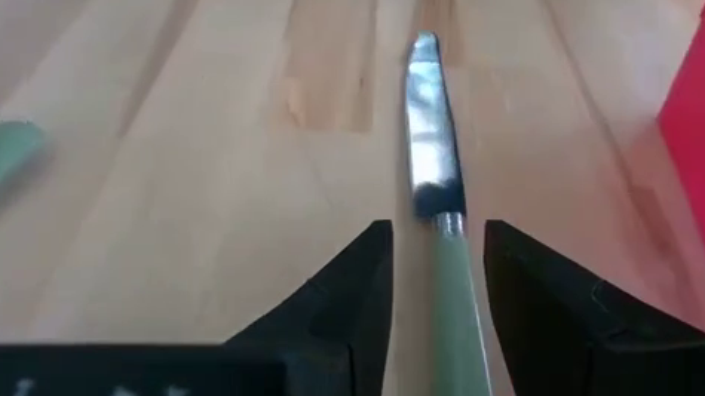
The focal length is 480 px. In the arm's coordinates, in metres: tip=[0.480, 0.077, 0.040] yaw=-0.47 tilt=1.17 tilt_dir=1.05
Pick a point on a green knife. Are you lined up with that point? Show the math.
Green knife: at (443, 243)
Going straight down, the gripper lands at: (425, 331)
Gap right in the image ≈ 0.006 m
Gap up in the image ≈ 0.029 m
Image right, in the arm's axes = (cos(yaw), sin(yaw)) = (cos(-0.47), sin(-0.47)) = (0.892, -0.453)
Image up, in the arm's axes = (-sin(yaw), cos(yaw)) = (0.453, 0.892)
Move = gap right × image right + gap up × image up = 0.006 × (0.892, -0.453) + 0.029 × (0.453, 0.892) = (0.018, 0.023) m
New position = tip + move = (0.480, 0.077) + (0.018, 0.023) = (0.498, 0.100) m
Length of the move = √(0.018² + 0.023²) = 0.029 m
Lined up (within 0.02 m)? 0.029 ≥ 0.02, so no
